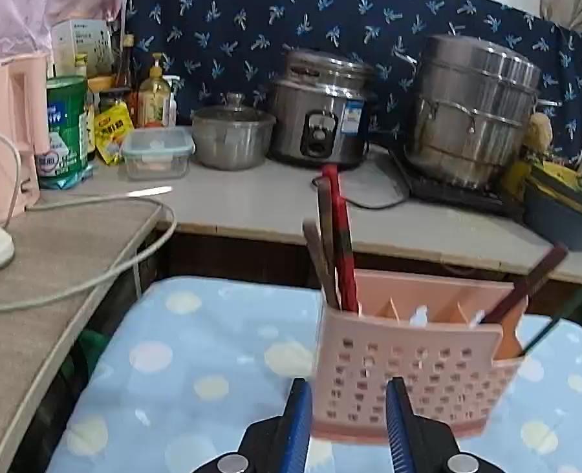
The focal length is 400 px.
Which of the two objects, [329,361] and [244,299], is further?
[244,299]

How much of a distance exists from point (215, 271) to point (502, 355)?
1.844 feet

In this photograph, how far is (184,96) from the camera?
1.139 m

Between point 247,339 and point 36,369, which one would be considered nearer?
point 36,369

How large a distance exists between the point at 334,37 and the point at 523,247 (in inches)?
29.11

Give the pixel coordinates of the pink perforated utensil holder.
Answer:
(412,377)

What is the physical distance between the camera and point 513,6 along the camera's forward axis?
0.995 m

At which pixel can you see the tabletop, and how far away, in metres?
(192, 377), 0.381 metres

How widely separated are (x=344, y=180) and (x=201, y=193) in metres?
0.321

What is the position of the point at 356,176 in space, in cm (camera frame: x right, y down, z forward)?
(15.0, -14.2, 91.0)

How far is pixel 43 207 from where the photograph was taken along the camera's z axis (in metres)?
0.549

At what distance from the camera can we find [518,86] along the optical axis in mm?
674

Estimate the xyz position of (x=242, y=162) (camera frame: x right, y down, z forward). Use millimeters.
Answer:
(-106, -160, 846)

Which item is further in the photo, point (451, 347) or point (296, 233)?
point (296, 233)

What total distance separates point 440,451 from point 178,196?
67.8 centimetres

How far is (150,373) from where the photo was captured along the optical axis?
37.8cm

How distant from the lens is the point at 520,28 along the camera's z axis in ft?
3.032

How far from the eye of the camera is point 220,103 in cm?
116.1

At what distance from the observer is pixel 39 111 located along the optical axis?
47.6 centimetres
